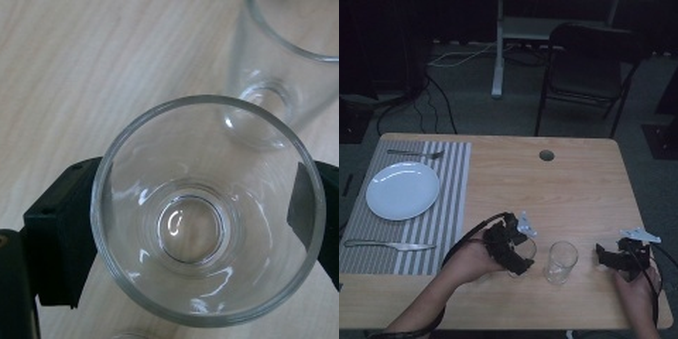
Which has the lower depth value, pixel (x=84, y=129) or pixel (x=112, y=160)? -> Pixel (x=112, y=160), it seems.
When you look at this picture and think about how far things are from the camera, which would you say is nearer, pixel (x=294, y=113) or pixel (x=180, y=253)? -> Pixel (x=180, y=253).
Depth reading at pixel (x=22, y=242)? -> Somewhere near 71 mm.
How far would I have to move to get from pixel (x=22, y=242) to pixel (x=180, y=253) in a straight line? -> About 125 mm.
